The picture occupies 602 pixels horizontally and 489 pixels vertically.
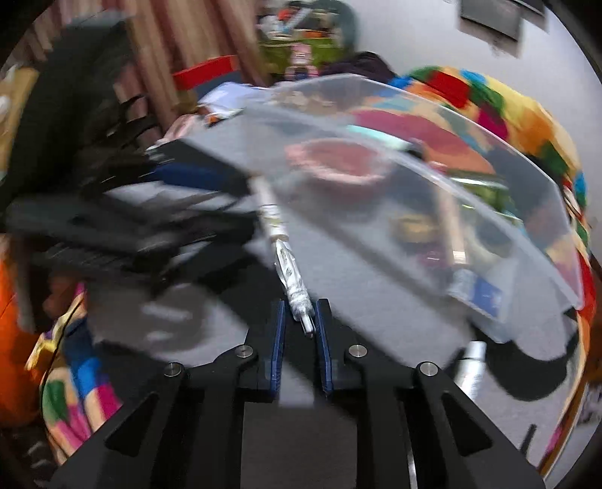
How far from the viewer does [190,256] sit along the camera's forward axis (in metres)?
0.149

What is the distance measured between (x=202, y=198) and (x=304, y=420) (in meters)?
0.180

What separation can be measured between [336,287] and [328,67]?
995 millimetres

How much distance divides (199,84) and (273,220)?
1038 millimetres

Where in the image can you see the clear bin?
(435,155)

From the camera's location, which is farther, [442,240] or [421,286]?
[421,286]

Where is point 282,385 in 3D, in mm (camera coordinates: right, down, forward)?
(-7, 68, 102)

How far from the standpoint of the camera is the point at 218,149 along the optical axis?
0.758ft

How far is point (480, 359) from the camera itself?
9.4 centimetres

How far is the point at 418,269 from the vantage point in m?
0.124

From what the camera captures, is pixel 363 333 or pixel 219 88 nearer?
pixel 363 333

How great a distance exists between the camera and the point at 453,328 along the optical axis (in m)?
0.114

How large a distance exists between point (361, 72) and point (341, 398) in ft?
3.182

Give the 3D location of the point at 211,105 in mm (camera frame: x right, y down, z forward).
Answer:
(-313, -534, 703)

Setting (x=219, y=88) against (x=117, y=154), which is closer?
(x=117, y=154)

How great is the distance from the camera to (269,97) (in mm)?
157

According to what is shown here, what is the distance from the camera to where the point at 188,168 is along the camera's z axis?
0.527 ft

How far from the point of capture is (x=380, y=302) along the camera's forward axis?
0.128 m
